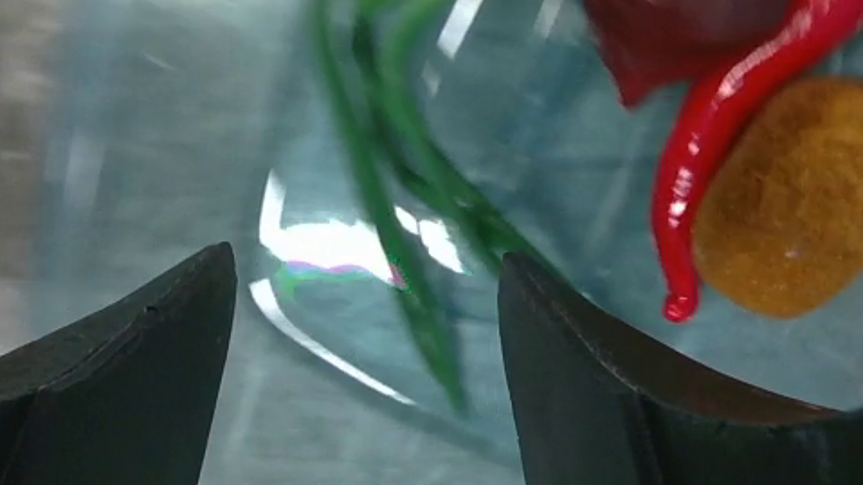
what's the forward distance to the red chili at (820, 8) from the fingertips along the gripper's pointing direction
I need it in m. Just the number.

0.070

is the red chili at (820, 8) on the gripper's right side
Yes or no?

Yes

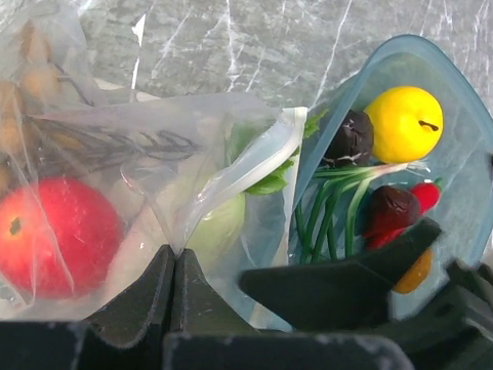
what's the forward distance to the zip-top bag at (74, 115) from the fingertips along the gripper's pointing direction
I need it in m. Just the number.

0.171

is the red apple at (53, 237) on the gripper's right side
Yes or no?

No

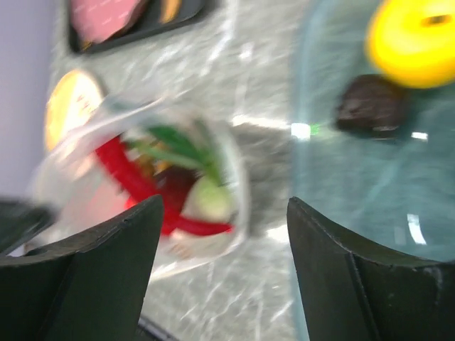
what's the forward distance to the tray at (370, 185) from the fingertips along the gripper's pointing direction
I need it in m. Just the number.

0.083

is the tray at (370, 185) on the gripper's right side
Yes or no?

Yes

